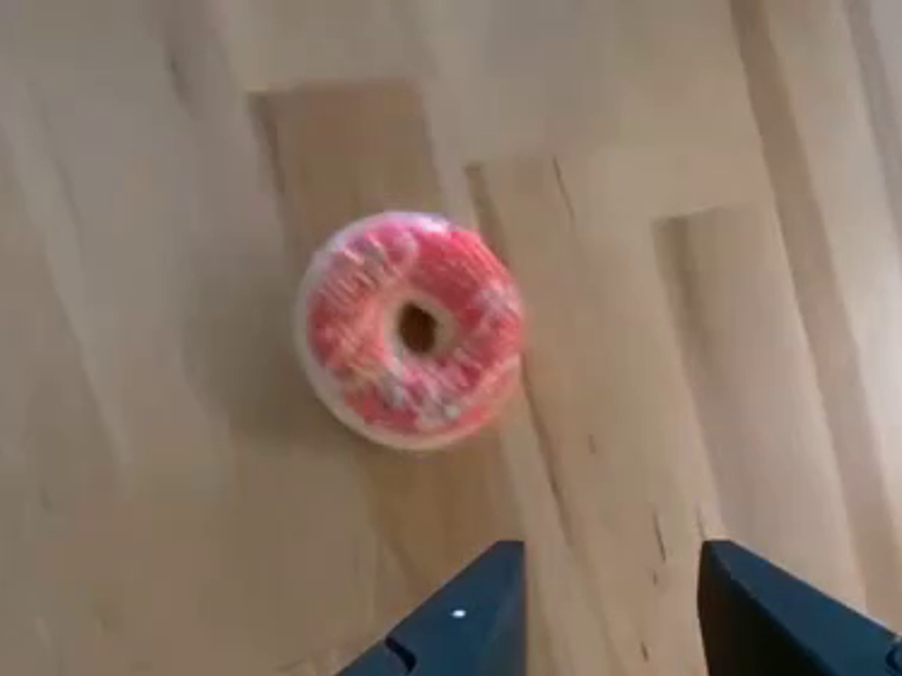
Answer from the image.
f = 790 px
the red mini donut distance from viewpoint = 162 mm
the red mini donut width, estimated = 46 mm
